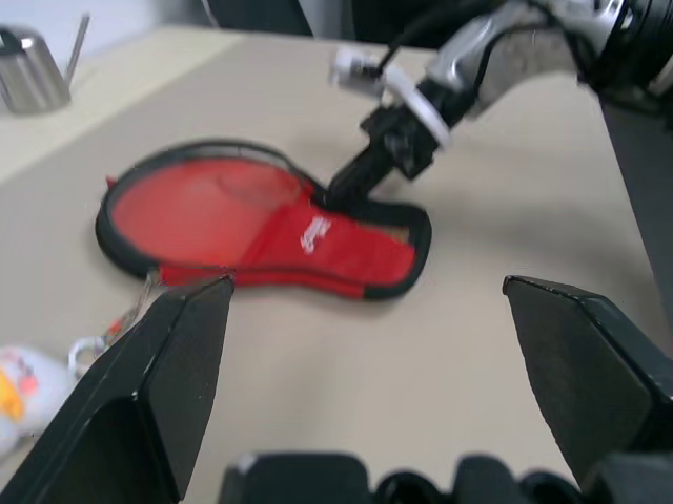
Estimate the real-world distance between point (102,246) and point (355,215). Approx. 20.3cm.
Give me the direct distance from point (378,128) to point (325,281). Approx. 12.7cm.
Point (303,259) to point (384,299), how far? Approx. 6.3cm.
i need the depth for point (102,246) Approx. 32.2cm.
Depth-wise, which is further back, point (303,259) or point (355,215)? Point (355,215).
